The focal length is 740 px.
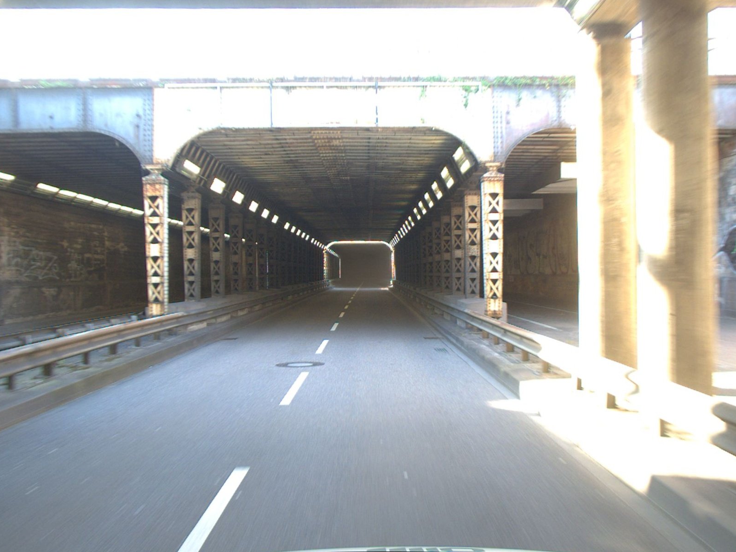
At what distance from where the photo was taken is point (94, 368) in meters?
11.6

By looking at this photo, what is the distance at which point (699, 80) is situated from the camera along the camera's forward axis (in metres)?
6.62

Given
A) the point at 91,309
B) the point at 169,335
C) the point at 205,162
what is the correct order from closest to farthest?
the point at 169,335 → the point at 205,162 → the point at 91,309

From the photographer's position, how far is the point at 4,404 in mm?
8655

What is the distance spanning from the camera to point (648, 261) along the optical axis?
22.5 ft

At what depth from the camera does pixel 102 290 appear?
30465mm

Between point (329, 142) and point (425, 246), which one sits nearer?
point (329, 142)

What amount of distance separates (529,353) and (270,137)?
9.15m

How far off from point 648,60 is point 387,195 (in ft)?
82.6

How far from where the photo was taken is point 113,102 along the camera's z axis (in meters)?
17.3

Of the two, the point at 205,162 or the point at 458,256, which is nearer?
the point at 205,162

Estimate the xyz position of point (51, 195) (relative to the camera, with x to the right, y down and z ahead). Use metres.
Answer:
(-10.55, -2.55, 25.05)

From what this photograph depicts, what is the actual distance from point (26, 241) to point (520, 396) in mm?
19465

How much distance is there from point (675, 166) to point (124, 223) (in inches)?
1193

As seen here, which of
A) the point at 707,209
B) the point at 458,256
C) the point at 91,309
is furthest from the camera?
the point at 91,309

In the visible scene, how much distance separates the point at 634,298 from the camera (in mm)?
8662

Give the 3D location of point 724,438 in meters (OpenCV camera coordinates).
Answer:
(2.36, 1.03, 4.86)

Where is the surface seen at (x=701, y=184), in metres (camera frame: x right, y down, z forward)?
(2.99, -0.79, 6.59)

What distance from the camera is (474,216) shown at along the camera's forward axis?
20596 millimetres

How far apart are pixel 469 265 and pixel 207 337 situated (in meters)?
7.40

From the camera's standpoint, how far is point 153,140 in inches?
682

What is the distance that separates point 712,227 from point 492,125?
1103 centimetres

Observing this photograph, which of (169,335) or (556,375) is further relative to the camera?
(169,335)
